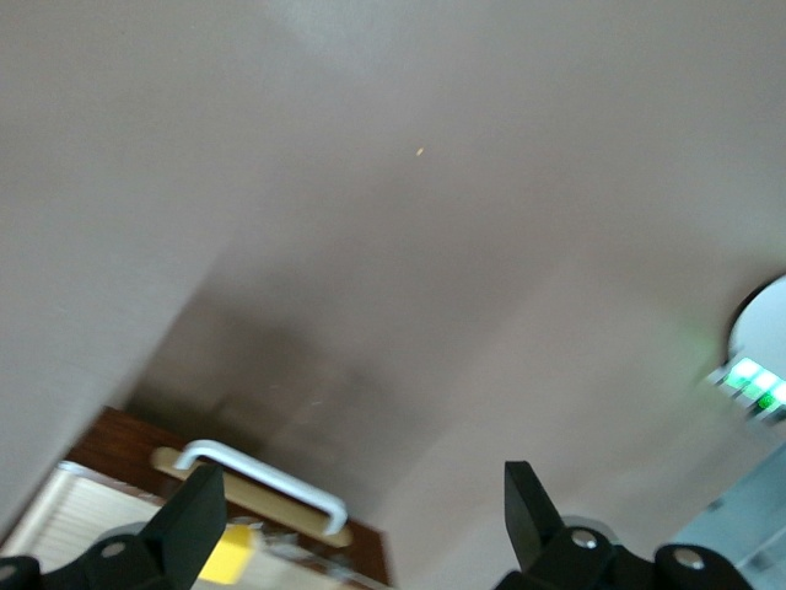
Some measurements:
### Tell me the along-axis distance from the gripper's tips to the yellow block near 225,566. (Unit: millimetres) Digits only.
249

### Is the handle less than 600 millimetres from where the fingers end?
yes

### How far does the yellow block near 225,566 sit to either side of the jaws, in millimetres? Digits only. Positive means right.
-144

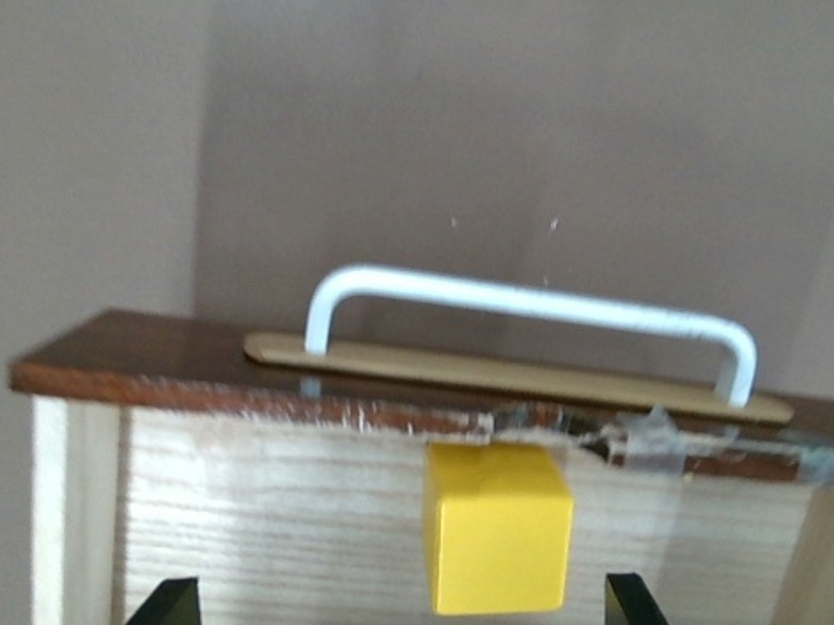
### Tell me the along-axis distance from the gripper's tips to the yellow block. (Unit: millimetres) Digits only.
66

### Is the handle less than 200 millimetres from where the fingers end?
yes

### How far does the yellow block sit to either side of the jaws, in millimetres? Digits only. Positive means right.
28

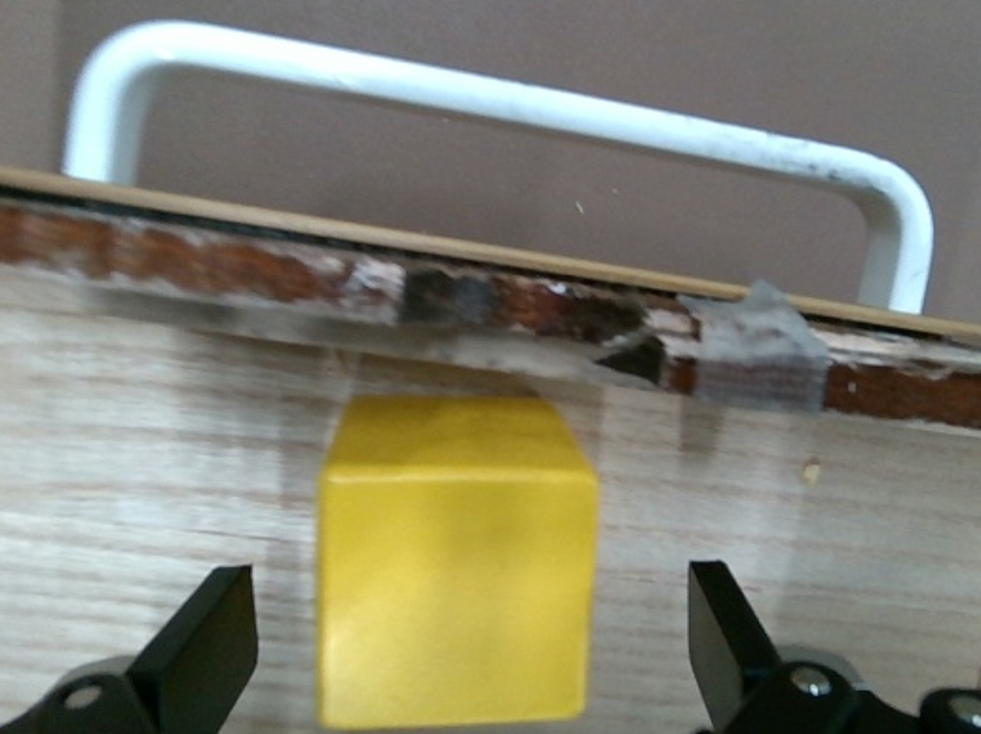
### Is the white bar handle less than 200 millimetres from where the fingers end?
yes

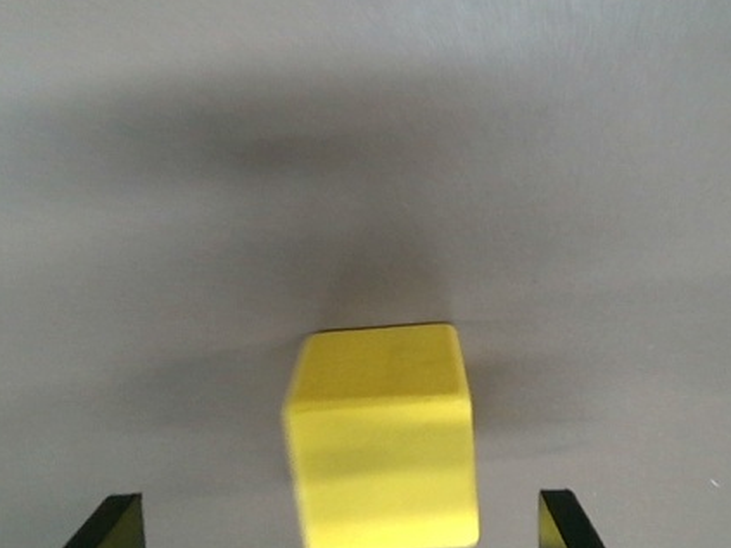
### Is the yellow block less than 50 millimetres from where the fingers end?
yes

